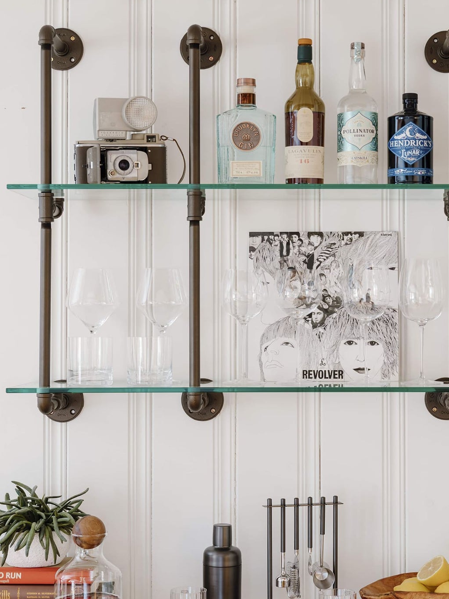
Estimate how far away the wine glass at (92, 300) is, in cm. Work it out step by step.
Opposite edges: (92, 268), (92, 333)
Actual span ~ 14.6 cm
Span in the image = 333 - 268 = 65 px
Focal length ~ 810 px
Distance from the camera = focal length * actual span / span in the image = 810 * 14.6 / 65 = 181.9 cm
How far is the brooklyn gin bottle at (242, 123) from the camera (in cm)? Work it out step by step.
Opposite edges: (245, 77), (245, 183)
Actual span ~ 24.0 cm
Span in the image = 183 - 77 = 106 px
Distance from the camera = focal length * actual span / span in the image = 810 * 24.0 / 106 = 183.4 cm
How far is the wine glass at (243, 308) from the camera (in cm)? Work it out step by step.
Opposite edges: (245, 269), (245, 381)
Actual span ~ 24.7 cm
Span in the image = 381 - 269 = 112 px
Distance from the camera = focal length * actual span / span in the image = 810 * 24.7 / 112 = 178.6 cm
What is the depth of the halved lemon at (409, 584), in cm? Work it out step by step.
Opposite edges: (393, 588), (430, 589)
Actual span ~ 7.8 cm
Span in the image = sqrt((430 - 393)**2 + (589 - 588)**2) = 37 px
Distance from the camera = focal length * actual span / span in the image = 810 * 7.8 / 37 = 170.8 cm
